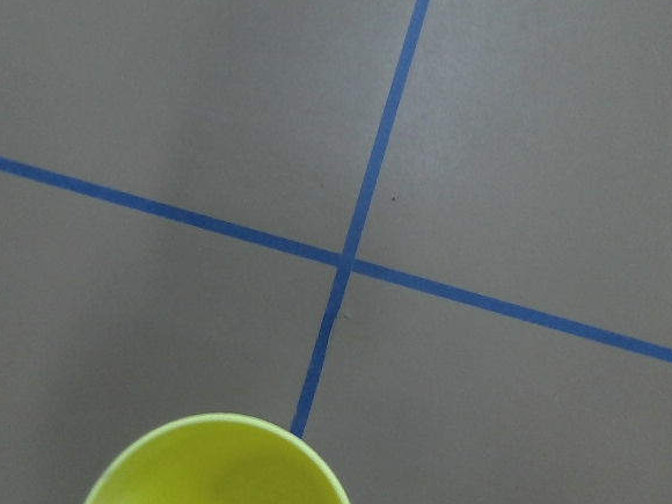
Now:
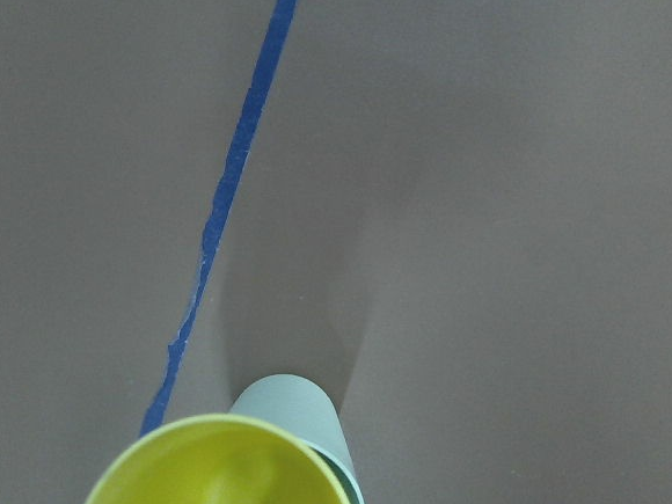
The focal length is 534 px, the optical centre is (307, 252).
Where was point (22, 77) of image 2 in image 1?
[130, 418]
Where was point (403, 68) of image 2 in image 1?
[400, 397]
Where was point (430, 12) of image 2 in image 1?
[413, 360]
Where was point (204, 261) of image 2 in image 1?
out of view
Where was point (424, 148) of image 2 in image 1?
[420, 452]
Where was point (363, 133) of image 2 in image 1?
[376, 444]
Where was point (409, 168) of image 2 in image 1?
[411, 467]
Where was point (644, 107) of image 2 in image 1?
[561, 413]
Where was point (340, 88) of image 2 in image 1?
[358, 413]
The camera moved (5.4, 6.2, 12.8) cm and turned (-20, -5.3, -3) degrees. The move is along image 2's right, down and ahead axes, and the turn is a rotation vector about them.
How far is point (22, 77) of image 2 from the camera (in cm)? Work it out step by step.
In image 1: (130, 418)
Lens distortion: small
With the camera's turn undone = (130, 418) rotated by (20, 5.3, 3) degrees = (187, 217)
Parallax in x = 187 - 22 = 165 px
Pixels from centre = 187 - 307 = -120 px
Depth = (focal length * move right - pixels from centre * move ahead) / parallax = (534 * 5.4 - (-120) * 12.8) / 165 = (2883.6 - (-1536)) / 165 = 4419.6 / 165 = 26.8 cm
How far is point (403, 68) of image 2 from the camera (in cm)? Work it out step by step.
In image 1: (400, 397)
Lens distortion: small
With the camera's turn undone = (400, 397) rotated by (20, 5.3, 3) degrees = (445, 214)
Parallax in y = 214 - 68 = 146 px
Pixels from centre = 214 - 252 = -38 px
Depth = (focal length * move down - pixels from centre * move ahead) / parallax = (534 * 6.2 - (-38) * 12.8) / 146 = (3310.8 - (-486.4)) / 146 = 3797.2 / 146 = 26.0 cm
